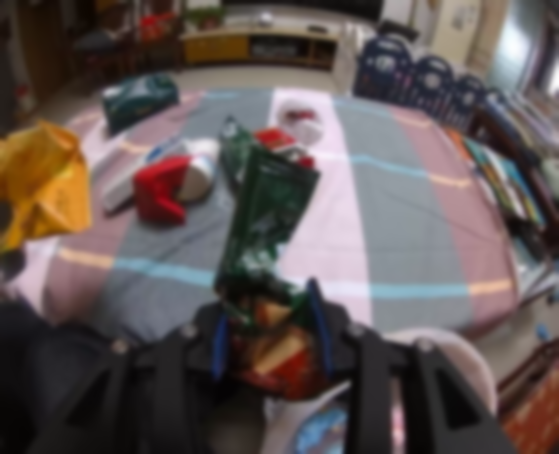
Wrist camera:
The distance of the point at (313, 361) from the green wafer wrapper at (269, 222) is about 2.3 in.
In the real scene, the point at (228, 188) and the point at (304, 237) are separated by 4.5 in, point to point.
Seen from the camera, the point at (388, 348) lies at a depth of 2.7 in.
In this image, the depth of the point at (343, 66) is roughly 57.3 in.
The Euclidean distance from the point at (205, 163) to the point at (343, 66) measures 69.6 in.
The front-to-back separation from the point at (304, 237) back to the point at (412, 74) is 34.4 in.
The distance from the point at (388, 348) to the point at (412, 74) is 67.3 in.
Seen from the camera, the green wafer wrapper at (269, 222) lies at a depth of 3.2 in.
